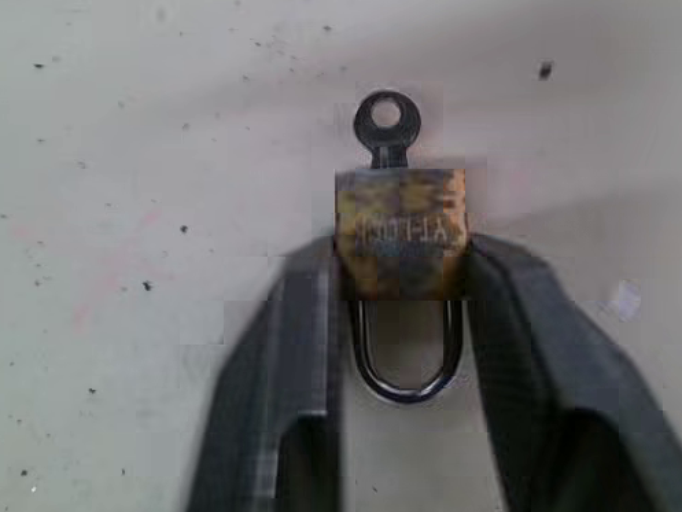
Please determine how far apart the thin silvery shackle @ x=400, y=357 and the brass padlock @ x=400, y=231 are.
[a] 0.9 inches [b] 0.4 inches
[a] 0.9 inches
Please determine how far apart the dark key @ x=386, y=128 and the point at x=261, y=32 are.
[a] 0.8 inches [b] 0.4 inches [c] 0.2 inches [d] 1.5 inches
[d] 1.5 inches
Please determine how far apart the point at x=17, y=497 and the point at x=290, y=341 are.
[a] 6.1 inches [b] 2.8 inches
[b] 2.8 inches
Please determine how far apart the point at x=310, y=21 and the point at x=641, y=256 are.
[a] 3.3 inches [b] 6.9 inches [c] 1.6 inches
[a] 3.3 inches
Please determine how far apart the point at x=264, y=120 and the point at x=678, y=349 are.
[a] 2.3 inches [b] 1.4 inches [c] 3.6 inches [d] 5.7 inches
[c] 3.6 inches
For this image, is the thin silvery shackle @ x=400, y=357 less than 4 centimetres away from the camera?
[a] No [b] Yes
[a] No
